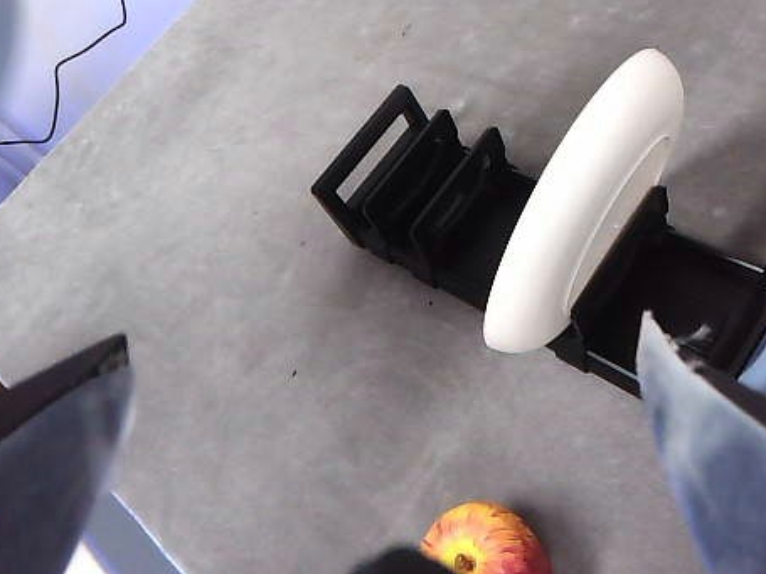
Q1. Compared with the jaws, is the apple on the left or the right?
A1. Right

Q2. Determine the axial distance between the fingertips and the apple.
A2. 20.4 centimeters

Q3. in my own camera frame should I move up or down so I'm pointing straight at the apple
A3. Down

